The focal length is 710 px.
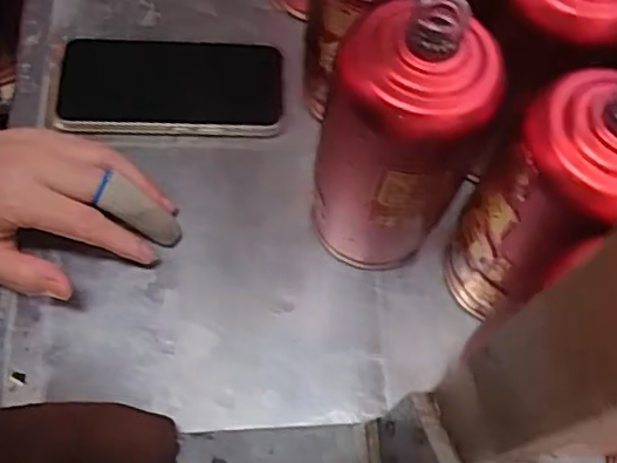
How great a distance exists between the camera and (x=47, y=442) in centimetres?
35.7

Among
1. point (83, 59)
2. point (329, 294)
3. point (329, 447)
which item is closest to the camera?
point (329, 447)

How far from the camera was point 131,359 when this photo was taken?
0.417m

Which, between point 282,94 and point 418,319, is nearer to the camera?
point 418,319

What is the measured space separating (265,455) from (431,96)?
0.213 meters

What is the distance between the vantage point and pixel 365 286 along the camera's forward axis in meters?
0.446

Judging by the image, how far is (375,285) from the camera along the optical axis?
448 millimetres

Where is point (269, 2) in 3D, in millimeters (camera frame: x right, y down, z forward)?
(-29, -171, 529)

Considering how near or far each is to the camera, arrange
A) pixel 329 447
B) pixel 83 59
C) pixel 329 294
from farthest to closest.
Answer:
pixel 83 59
pixel 329 294
pixel 329 447

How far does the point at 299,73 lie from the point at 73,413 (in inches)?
10.76

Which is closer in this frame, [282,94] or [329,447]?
[329,447]

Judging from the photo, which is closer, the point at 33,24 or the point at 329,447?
the point at 329,447

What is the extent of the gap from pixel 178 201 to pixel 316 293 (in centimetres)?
10.8

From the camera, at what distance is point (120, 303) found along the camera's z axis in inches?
17.01

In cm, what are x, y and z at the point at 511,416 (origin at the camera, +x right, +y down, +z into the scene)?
(6.5, 5.9, 22.9)

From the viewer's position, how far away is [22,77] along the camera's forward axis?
1.587ft

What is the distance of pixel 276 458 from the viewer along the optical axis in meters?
0.389

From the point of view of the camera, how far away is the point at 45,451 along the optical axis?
0.355 m

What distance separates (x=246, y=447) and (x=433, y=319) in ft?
0.459

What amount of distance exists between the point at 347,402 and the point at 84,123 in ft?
0.808

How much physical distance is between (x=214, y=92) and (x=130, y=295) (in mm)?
157

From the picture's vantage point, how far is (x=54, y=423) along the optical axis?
362 millimetres

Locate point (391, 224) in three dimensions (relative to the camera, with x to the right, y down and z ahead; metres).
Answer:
(0.045, -0.004, 0.383)
